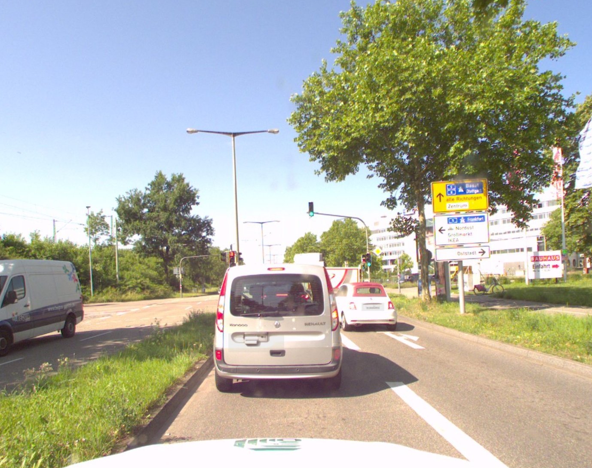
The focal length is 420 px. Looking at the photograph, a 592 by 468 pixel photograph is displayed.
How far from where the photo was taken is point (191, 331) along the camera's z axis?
33.0 ft

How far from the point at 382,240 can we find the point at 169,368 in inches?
846

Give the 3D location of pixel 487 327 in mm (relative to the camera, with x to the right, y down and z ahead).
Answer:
(5005, 2460, 11276)

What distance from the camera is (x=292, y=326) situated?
5.37 meters

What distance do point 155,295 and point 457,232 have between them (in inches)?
1668

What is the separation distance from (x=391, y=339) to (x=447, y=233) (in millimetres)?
6742

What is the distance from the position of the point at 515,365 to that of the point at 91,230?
187 ft

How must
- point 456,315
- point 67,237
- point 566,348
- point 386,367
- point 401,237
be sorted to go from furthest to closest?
point 67,237
point 401,237
point 456,315
point 566,348
point 386,367

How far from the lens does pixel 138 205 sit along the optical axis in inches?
2748

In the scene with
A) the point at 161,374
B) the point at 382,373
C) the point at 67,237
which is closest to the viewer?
the point at 161,374

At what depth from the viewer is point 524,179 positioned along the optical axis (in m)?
18.5

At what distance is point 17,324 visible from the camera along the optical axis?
10746 millimetres

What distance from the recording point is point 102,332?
14.4 m

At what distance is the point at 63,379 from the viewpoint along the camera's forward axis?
5.23 metres

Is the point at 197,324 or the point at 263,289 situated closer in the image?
the point at 263,289

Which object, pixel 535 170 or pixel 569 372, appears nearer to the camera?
pixel 569 372

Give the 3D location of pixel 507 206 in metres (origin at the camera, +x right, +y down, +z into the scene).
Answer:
(8.57, -1.04, 18.17)

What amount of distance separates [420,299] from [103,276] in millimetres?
38106

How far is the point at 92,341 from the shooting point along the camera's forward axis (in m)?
12.1

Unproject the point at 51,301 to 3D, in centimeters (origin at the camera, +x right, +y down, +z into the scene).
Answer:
(-775, 209, 1240)

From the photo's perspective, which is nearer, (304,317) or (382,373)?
(304,317)

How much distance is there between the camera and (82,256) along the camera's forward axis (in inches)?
1867

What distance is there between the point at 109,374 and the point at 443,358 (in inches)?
237
